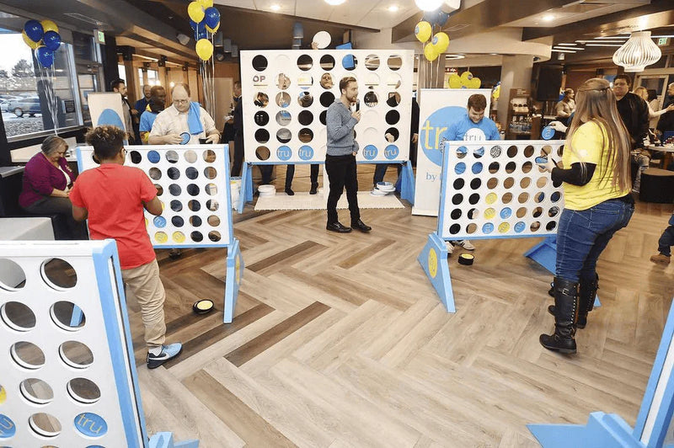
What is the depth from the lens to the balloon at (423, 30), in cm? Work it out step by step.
Edges: (423, 20), (423, 43)
Real span across the line of sight: about 29.5 cm
Span in the image = 43 - 20 = 23 px
Focal length: about 430 px
Depth = focal length * real span / span in the image = 430 * 29.5 / 23 = 551.5 cm
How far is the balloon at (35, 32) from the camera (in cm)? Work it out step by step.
Edges: (34, 19), (34, 42)
Real span across the line of sight: about 28.7 cm
Span in the image = 42 - 19 = 23 px
Depth = focal length * real span / span in the image = 430 * 28.7 / 23 = 536.6 cm
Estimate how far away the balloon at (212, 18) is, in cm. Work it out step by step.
Edges: (211, 6), (211, 29)
Real span across the line of sight: about 29.4 cm
Span in the image = 29 - 6 = 23 px
Depth = focal length * real span / span in the image = 430 * 29.4 / 23 = 549.7 cm
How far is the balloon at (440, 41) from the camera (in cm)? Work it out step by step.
Edges: (440, 31), (440, 53)
Real span across the line of sight: about 28.1 cm
Span in the image = 53 - 31 = 22 px
Depth = focal length * real span / span in the image = 430 * 28.1 / 22 = 549.2 cm
